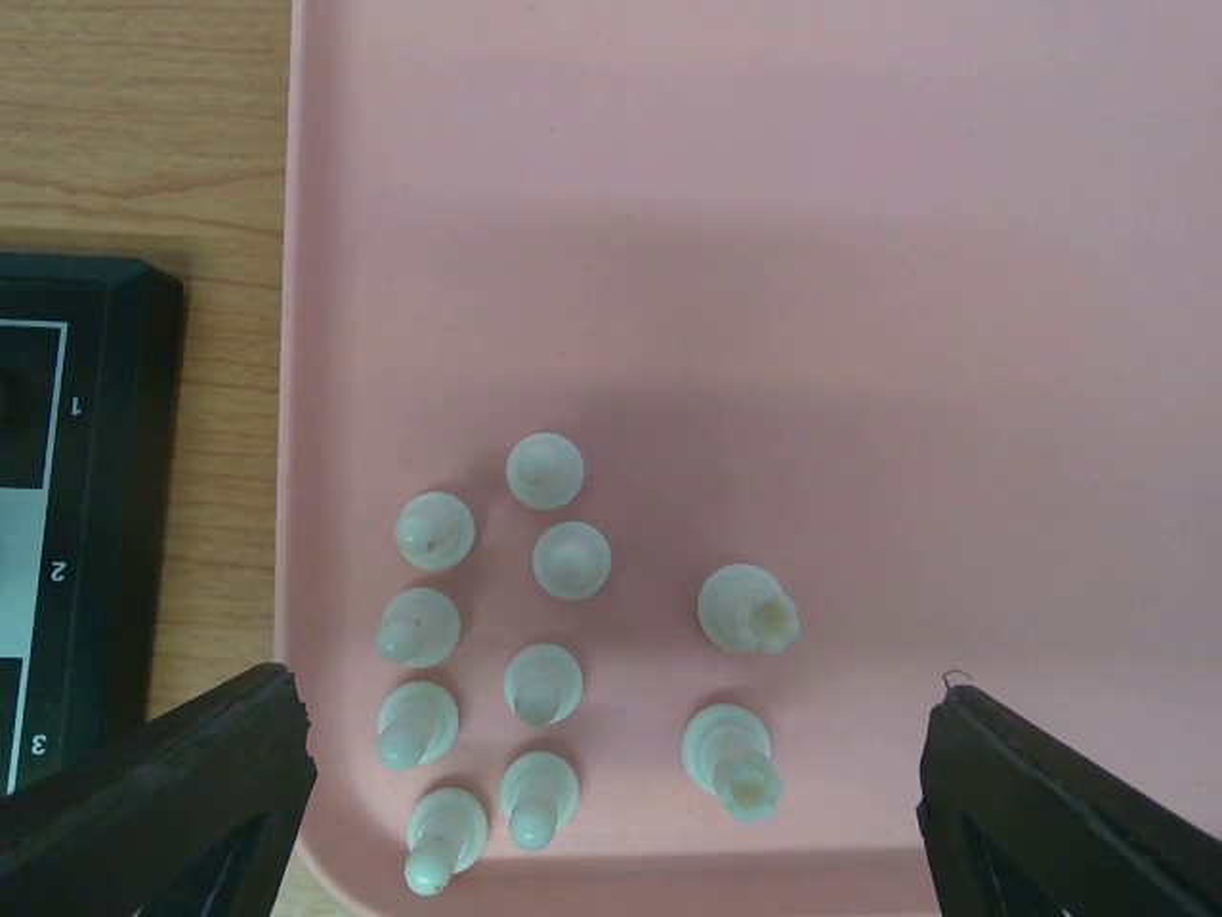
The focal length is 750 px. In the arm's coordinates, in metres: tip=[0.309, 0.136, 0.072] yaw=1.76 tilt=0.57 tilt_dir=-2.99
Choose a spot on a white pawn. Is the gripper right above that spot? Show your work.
White pawn: at (541, 791)
Going straight down, the gripper lands at: (614, 657)
Offset right in the image ≈ -0.014 m
Offset up in the image ≈ -0.024 m
Image right, in the arm's axes = (cos(yaw), sin(yaw)) = (cos(1.76), sin(1.76)) = (-0.188, 0.982)
Image up, in the arm's axes = (-sin(yaw), cos(yaw)) = (-0.982, -0.188)
Move = offset right × image right + offset up × image up = -0.014 × (-0.188, 0.982) + (-0.024) × (-0.982, -0.188) = (0.026, -0.009) m
Target = tip + move = (0.309, 0.136) + (0.026, -0.009) = (0.335, 0.127) m
Length of the move = √(0.026² + (-0.009)²) = 0.028 m
Lined up (within 0.02 m)? 0.028 ≥ 0.02, so no
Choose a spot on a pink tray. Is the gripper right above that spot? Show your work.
Pink tray: at (854, 276)
Going straight down, the gripper lands at: (614, 657)
Offset right in the image ≈ 0.051 m
Offset up in the image ≈ 0.082 m
Image right, in the arm's axes = (cos(yaw), sin(yaw)) = (cos(1.76), sin(1.76)) = (-0.188, 0.982)
Image up, in the arm's axes = (-sin(yaw), cos(yaw)) = (-0.982, -0.188)
Move = offset right × image right + offset up × image up = 0.051 × (-0.188, 0.982) + 0.082 × (-0.982, -0.188) = (-0.090, 0.035) m
Target = tip + move = (0.309, 0.136) + (-0.090, 0.035) = (0.219, 0.171) m
Length of the move = √((-0.090)² + 0.035²) = 0.097 m
Lined up (within 0.02 m)? 0.097 ≥ 0.02, so no
